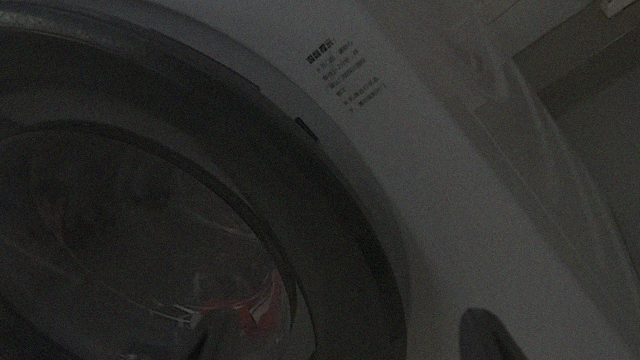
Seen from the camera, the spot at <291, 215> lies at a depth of 13.5 inches.
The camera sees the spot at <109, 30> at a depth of 11.9 inches.
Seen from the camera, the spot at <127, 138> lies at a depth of 14.2 inches.
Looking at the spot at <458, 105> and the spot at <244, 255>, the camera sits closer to the spot at <458, 105>.
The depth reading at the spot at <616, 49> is 34.8 inches.
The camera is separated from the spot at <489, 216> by 14.1 inches.
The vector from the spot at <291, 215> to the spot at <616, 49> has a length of 30.0 inches.
